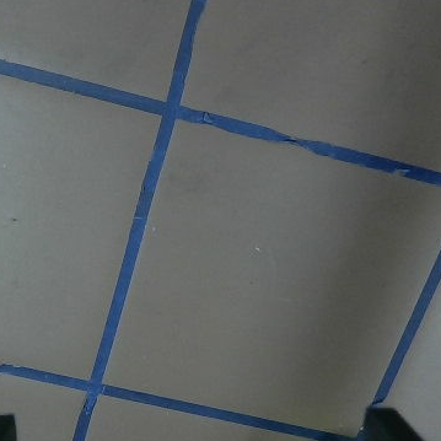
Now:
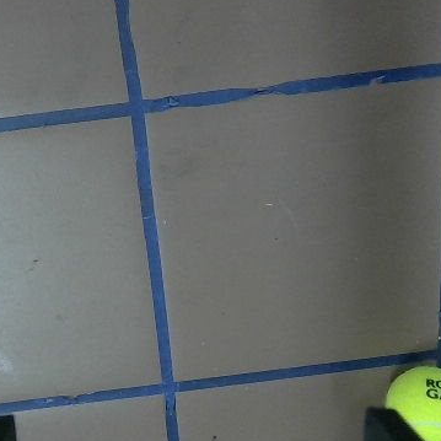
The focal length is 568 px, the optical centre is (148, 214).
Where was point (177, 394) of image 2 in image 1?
[100, 396]
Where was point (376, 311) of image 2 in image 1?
[315, 384]
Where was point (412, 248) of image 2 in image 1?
[369, 338]
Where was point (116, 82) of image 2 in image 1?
[161, 78]
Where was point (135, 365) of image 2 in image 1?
[71, 355]
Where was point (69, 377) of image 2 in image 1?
[1, 344]
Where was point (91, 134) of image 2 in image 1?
[117, 118]
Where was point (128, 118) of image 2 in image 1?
[159, 117]
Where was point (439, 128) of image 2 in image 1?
[437, 237]
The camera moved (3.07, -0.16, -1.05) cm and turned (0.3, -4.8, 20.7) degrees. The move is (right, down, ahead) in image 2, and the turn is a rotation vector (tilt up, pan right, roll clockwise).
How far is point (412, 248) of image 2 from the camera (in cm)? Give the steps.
In image 1: (369, 338)
Lens distortion: small
Without the rotation = (369, 338) rotated by (-0.3, 4.8, -20.7) degrees = (457, 248)
Parallax in x = 457 - 412 = 45 px
Pixels from centre = 457 - 148 = 309 px
Depth = (focal length * move right - pixels from centre * move ahead) / parallax = (568 * 3.07 - 309 * (-1.05)) / 45 = (1743.76 - (-324.45)) / 45 = 2068.21 / 45 = 46.0 cm
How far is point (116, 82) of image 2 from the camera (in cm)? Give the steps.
In image 1: (161, 78)
Lens distortion: small
Without the rotation = (161, 78) rotated by (-0.3, 4.8, -20.7) degrees = (159, 77)
Parallax in x = 159 - 116 = 43 px
Pixels from centre = 159 - 148 = 11 px
Depth = (focal length * move right - pixels from centre * move ahead) / parallax = (568 * 3.07 - 11 * (-1.05)) / 43 = (1743.76 - (-11.55)) / 43 = 1755.31 / 43 = 40.8 cm
